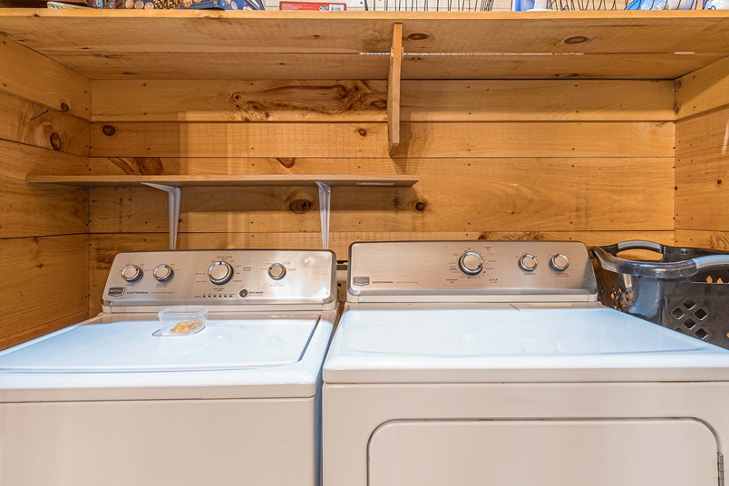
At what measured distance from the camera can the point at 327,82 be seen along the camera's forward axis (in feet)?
5.48

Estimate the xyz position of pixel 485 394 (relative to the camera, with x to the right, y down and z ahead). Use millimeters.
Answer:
(201, 249, 826)

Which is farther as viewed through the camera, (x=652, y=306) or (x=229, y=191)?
(x=229, y=191)

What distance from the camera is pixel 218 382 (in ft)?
2.67

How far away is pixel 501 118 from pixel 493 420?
1151mm

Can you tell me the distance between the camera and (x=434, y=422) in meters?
0.83

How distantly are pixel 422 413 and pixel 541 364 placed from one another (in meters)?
0.22

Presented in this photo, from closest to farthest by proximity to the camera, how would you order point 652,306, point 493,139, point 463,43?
1. point 652,306
2. point 463,43
3. point 493,139

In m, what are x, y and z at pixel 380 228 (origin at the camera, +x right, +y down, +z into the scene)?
(0.06, -0.05, 1.71)

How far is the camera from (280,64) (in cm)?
152

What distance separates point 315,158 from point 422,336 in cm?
88

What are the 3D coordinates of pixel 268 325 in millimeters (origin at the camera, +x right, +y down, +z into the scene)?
(-226, 192, 1186)

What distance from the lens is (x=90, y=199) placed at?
1727mm

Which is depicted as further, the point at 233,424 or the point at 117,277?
the point at 117,277

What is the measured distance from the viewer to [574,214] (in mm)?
1697

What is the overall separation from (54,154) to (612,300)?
1724 millimetres

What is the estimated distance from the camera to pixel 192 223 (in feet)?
5.63

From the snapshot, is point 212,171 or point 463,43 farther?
point 212,171

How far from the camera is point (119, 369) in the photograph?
2.81 feet

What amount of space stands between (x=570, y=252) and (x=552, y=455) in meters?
0.72

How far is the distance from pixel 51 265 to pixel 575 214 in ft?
5.59

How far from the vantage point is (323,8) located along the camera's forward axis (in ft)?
4.35

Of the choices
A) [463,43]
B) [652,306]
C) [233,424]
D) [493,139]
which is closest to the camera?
[233,424]
